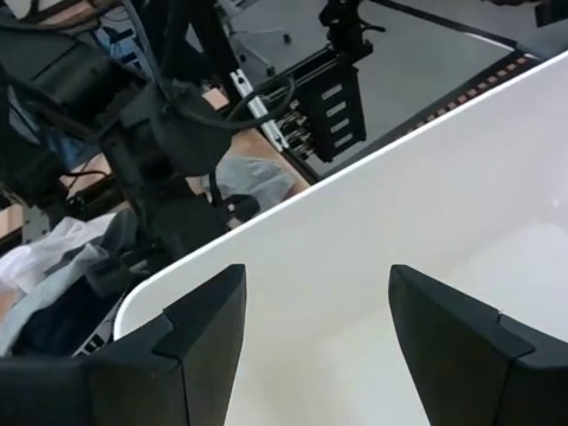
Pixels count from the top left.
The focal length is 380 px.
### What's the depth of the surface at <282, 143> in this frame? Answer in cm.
64

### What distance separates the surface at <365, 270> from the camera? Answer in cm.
30

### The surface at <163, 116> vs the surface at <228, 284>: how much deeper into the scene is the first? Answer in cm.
21

